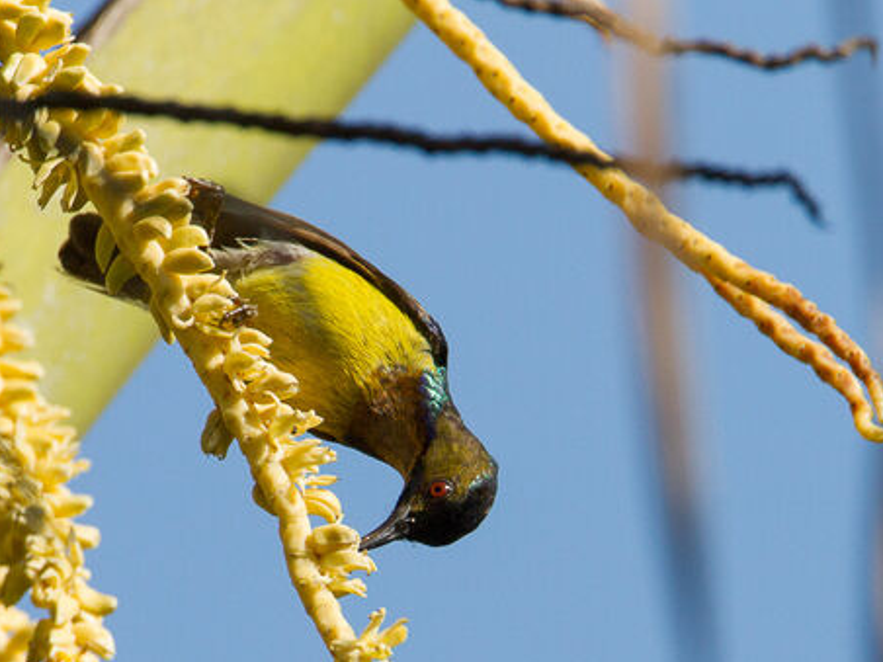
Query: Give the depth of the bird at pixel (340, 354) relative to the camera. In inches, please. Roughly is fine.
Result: 20 inches
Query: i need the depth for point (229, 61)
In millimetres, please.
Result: 362 millimetres
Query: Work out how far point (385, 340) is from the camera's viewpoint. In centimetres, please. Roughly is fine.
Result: 52 centimetres
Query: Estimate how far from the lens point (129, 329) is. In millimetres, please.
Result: 359 millimetres
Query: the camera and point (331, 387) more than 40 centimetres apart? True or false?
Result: True
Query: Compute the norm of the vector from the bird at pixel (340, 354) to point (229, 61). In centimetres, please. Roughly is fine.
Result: 16 centimetres
